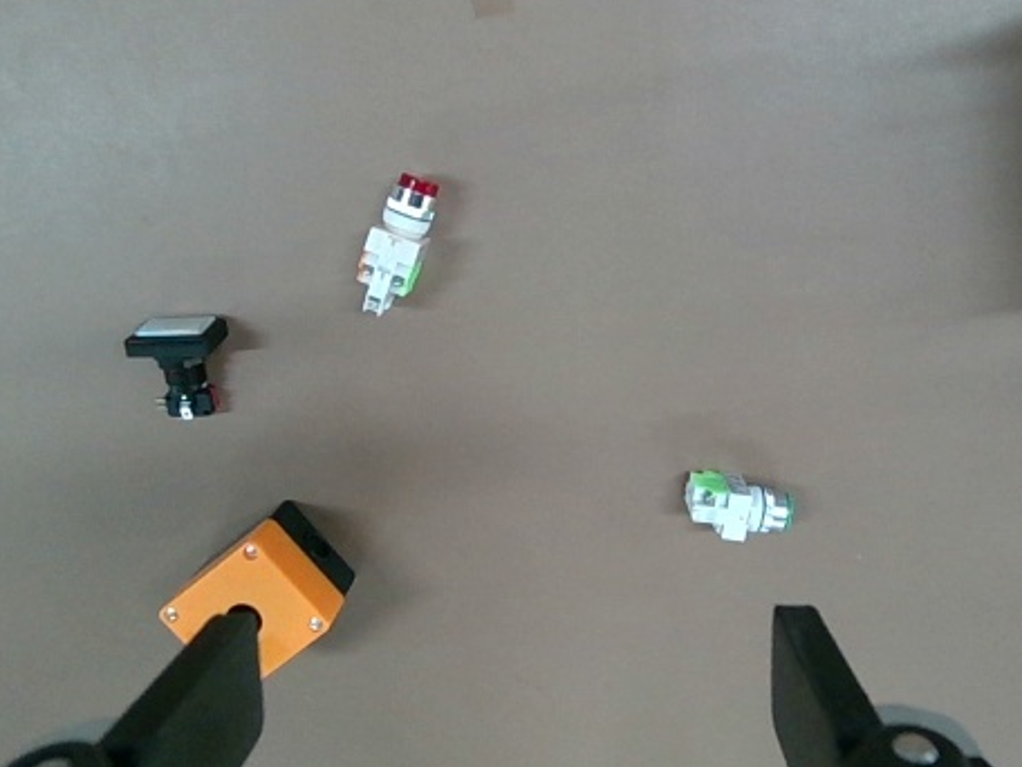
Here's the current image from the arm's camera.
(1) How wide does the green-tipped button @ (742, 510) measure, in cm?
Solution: 3.8
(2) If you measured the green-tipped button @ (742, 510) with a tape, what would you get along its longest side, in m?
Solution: 0.070
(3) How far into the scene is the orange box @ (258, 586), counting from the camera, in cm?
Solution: 50.7
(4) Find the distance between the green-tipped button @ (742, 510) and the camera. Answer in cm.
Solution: 53.1
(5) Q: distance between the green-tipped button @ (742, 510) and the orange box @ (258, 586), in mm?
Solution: 292
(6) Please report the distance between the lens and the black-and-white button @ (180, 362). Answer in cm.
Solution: 52.1
